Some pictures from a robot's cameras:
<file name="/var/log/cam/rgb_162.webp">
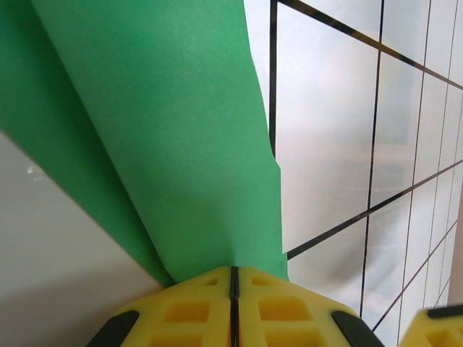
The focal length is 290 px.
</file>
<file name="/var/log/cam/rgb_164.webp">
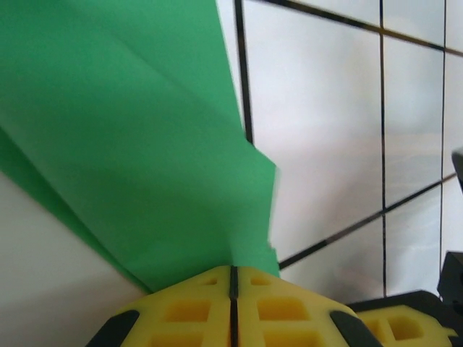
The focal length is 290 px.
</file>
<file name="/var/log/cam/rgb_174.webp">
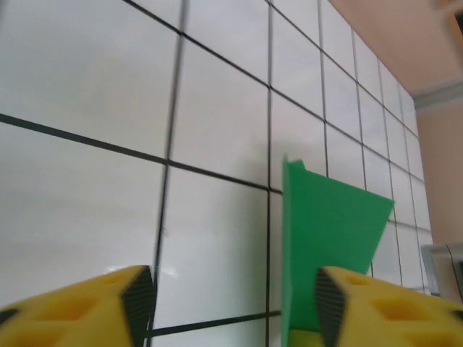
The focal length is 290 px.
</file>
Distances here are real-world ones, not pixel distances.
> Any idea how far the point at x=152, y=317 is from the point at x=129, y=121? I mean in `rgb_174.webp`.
11.4 cm.
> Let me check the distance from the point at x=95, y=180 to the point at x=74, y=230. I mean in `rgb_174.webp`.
2.7 cm.
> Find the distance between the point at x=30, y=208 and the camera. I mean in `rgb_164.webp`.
6.2 cm.
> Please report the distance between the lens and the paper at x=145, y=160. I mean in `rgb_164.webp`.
7.6 cm.
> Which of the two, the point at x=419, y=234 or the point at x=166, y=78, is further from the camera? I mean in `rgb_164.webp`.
The point at x=419, y=234.
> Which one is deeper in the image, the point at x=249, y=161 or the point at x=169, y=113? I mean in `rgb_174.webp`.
The point at x=249, y=161.
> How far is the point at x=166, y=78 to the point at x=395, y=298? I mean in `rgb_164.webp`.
12.4 cm.
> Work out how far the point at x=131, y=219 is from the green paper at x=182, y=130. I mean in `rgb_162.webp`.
2.5 cm.
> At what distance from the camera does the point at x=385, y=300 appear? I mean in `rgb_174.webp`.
7.0 cm.
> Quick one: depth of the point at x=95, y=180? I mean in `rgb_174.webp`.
15.2 cm.
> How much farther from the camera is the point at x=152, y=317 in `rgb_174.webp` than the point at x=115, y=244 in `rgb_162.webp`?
9.2 cm.
